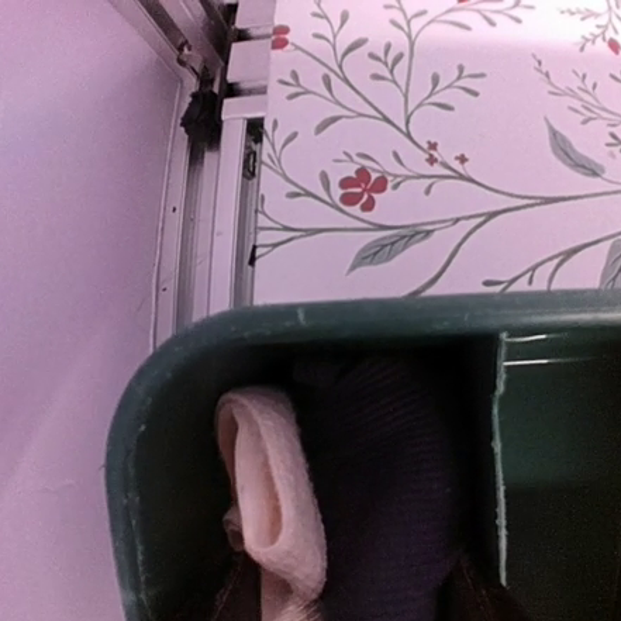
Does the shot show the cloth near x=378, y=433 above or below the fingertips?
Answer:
The cloth near x=378, y=433 appears above the fingertips in the shot.
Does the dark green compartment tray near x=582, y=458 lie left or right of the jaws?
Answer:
Right, that's it.
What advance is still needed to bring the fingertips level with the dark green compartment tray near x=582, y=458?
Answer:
Roughly 1.8 in.
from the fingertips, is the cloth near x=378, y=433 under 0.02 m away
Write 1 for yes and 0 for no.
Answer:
0
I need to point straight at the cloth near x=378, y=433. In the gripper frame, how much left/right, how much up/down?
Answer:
Move the gripper 0.2 in to the right and 1.2 in up.
